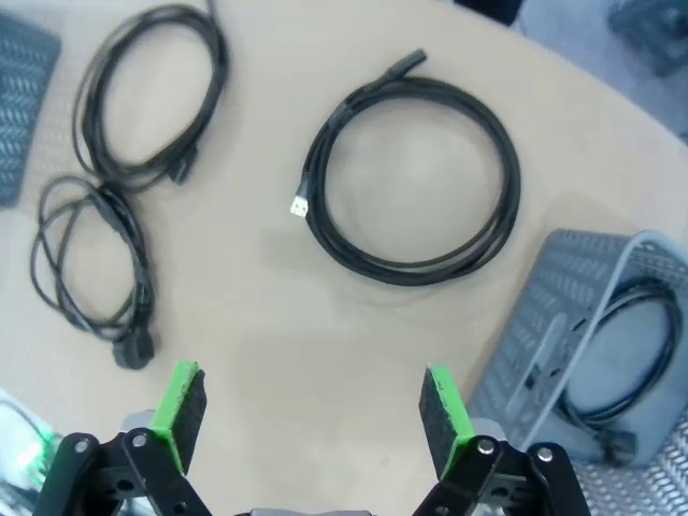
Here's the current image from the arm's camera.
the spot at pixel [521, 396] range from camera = 0.234 m
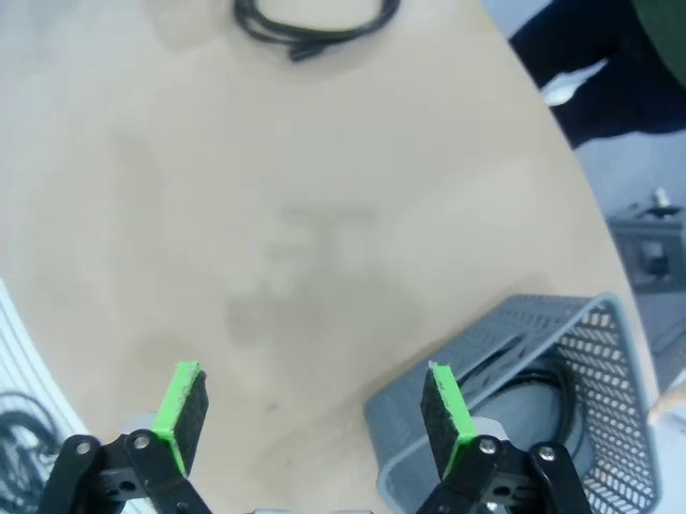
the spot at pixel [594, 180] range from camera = 1.298 m
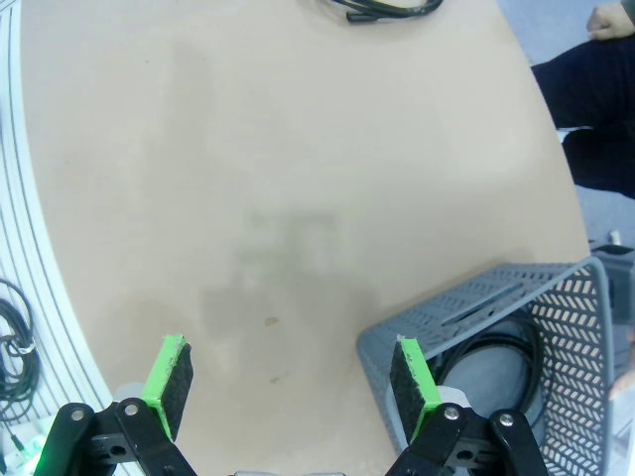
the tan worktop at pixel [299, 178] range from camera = 0.332 m
